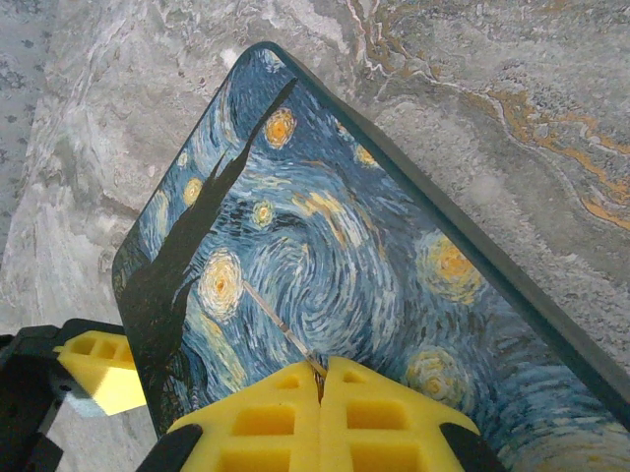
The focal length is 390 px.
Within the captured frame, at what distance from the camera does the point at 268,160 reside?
122mm

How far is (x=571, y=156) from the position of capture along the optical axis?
0.136 meters

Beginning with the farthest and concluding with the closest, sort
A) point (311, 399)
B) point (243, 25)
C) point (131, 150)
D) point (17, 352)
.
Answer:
point (131, 150) → point (243, 25) → point (17, 352) → point (311, 399)

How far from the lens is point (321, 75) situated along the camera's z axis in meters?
0.215

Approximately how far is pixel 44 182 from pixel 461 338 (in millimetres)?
547

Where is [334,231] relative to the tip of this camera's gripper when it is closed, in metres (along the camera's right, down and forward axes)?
(0.004, -0.037, 0.009)

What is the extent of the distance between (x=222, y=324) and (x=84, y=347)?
0.399 feet

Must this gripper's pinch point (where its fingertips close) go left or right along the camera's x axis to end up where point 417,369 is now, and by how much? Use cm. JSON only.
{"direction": "right", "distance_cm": 2.1}

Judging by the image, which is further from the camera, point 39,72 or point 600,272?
point 39,72

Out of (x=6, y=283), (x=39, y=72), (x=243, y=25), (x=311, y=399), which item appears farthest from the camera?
(x=39, y=72)

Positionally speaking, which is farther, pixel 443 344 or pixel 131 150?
pixel 131 150

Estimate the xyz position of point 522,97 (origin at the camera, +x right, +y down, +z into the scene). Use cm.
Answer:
(8.0, -5.4, 14.9)

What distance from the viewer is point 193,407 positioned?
130 mm

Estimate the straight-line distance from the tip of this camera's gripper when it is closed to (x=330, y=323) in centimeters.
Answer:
1.5

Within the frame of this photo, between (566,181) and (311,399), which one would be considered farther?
(566,181)

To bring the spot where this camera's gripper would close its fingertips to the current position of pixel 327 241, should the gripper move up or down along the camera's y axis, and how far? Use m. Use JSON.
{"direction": "up", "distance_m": 0.034}

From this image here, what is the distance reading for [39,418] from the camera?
204 millimetres

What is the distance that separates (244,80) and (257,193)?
0.141 ft

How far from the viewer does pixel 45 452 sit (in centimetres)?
20.0

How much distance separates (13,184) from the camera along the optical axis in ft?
1.927

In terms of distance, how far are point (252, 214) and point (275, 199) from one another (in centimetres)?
1.1

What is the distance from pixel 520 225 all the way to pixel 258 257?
0.322 ft

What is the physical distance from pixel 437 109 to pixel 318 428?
14.9 centimetres

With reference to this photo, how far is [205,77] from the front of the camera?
286 mm

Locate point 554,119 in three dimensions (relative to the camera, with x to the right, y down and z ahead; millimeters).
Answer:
(88, -43, 141)

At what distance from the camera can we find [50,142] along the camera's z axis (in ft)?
1.579

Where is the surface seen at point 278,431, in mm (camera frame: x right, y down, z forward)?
(-7, 37, 73)
